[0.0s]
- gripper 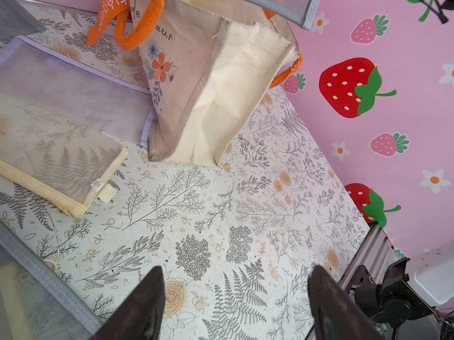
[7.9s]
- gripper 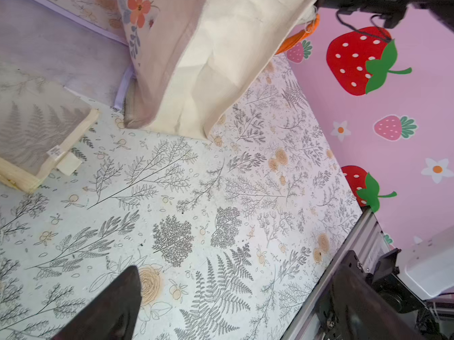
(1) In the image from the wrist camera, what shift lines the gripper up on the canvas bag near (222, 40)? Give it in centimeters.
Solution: 2.1 left / 7.1 up
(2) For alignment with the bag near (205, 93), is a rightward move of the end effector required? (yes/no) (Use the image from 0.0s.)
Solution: no
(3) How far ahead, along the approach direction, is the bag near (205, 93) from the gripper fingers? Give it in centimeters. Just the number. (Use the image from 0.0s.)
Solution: 25.2
